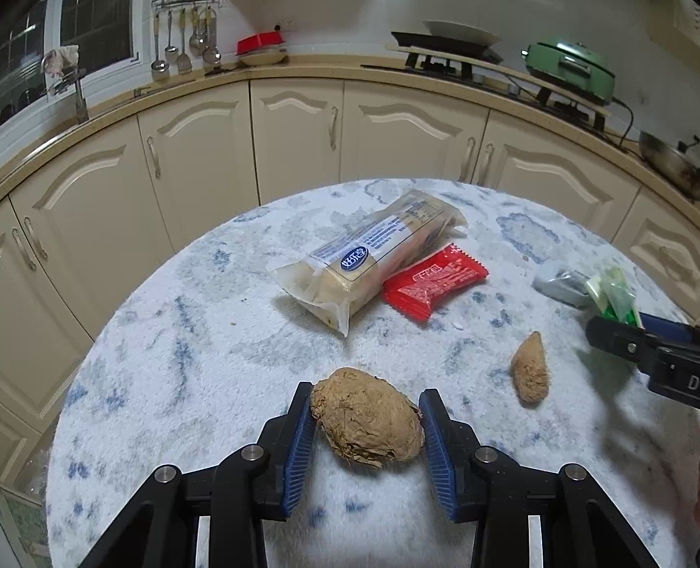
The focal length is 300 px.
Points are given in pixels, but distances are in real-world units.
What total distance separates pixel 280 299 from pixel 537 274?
0.16 metres

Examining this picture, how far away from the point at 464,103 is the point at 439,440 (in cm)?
73.2

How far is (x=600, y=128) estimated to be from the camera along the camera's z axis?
1.902 ft

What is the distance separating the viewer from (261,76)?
32.46 inches

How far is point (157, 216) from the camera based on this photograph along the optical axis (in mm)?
835

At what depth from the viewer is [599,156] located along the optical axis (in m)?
0.47

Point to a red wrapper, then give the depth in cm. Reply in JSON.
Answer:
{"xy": [433, 281], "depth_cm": 15.5}

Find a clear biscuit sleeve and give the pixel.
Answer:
(371, 259)

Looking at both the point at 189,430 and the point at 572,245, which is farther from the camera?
the point at 572,245

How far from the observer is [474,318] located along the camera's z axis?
0.15 meters

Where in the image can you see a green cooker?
[571,67]

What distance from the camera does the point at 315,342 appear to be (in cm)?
13.6

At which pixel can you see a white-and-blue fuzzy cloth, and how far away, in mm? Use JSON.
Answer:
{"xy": [194, 348], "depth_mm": 129}

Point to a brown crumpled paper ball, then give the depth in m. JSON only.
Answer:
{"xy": [369, 419], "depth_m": 0.091}

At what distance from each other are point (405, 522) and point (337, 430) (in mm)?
41

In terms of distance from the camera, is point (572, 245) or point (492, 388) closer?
point (492, 388)

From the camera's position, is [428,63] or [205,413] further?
[428,63]

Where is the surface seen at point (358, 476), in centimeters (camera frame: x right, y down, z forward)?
(0.2, 6.6, 9.2)

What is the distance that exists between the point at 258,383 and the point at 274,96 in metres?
1.00

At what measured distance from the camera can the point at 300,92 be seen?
2.628ft

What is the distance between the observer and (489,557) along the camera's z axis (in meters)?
0.04

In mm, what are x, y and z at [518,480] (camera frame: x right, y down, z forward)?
(40, 47, 56)
